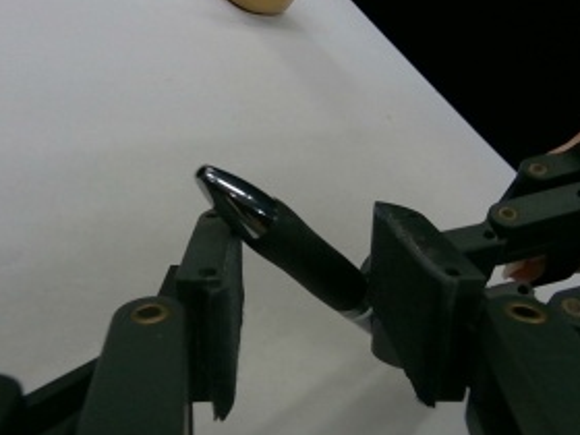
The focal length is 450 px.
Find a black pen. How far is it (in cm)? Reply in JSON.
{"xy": [272, 230], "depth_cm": 8.8}
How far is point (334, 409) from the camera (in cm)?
17.6
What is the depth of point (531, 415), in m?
0.053
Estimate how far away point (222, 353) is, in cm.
7.8
